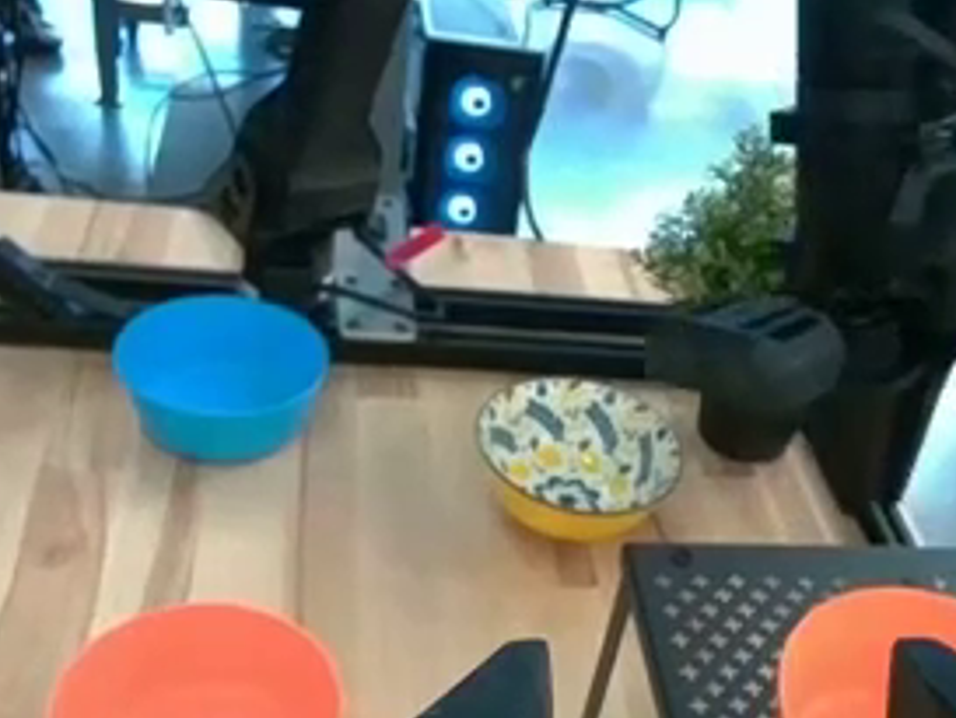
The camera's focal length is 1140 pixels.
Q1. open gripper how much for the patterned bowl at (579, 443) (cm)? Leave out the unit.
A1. 11.6

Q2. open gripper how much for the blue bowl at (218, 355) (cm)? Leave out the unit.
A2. 11.4

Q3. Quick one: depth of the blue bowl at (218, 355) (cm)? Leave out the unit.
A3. 70.3

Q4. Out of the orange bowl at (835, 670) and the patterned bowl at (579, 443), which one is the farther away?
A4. patterned bowl

